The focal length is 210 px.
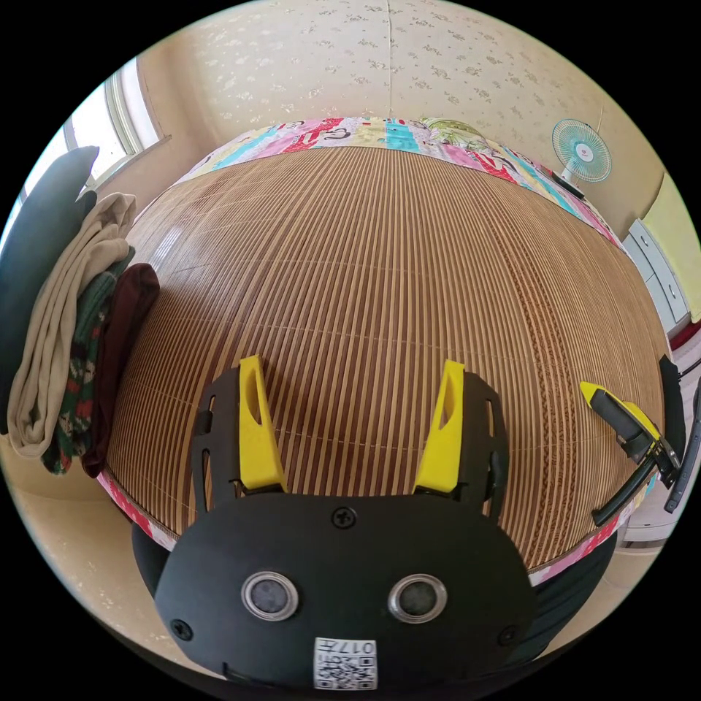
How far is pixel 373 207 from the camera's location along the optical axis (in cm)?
27.8

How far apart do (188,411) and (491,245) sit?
17.83 inches

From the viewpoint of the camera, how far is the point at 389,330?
0.192m

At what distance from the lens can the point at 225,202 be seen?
328mm

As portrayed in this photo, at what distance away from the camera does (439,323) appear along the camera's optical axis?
0.642 ft

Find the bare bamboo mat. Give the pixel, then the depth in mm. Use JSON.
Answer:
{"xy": [379, 277], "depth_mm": 217}

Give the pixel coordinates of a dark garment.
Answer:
(48, 234)

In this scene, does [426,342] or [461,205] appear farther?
[461,205]

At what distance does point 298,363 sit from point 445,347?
0.451 ft

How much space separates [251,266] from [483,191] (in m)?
0.533

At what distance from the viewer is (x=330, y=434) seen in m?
0.157

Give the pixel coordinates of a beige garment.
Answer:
[55,329]

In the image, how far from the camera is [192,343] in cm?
19.2

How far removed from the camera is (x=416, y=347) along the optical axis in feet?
0.609

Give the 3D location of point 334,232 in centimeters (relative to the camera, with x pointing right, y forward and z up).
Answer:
(-2.8, 25.1, 17.0)

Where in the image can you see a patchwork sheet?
(379,136)

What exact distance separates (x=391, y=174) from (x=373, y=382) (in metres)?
0.457

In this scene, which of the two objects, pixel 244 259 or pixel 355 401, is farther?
pixel 244 259

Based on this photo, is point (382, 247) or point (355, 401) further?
point (382, 247)

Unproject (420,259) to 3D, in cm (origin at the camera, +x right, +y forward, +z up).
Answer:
(8.1, 23.1, 12.0)

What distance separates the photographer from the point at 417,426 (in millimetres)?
159
